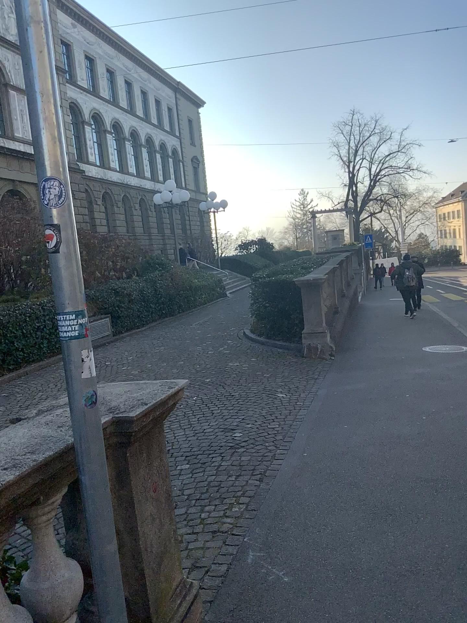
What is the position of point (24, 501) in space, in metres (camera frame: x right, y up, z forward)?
(-0.60, -0.56, 1.48)

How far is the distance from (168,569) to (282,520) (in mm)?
1196

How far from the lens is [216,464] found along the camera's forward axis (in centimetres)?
422

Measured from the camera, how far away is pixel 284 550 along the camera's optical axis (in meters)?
2.80

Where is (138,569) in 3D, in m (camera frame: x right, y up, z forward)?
(-0.36, -1.02, 2.00)

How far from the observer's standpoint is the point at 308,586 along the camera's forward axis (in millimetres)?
2467

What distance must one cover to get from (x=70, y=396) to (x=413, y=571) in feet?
6.82

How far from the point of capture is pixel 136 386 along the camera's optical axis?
208cm

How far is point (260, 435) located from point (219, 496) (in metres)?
1.24

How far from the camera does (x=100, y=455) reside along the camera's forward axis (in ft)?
4.59

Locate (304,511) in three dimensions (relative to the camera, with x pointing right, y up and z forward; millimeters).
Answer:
(449, -1292, 3238)

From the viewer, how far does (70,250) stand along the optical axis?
1339 millimetres

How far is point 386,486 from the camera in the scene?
3.51 metres

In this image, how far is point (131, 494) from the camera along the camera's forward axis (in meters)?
1.92

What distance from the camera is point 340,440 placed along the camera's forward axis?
4.42 metres

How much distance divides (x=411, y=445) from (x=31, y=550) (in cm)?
331
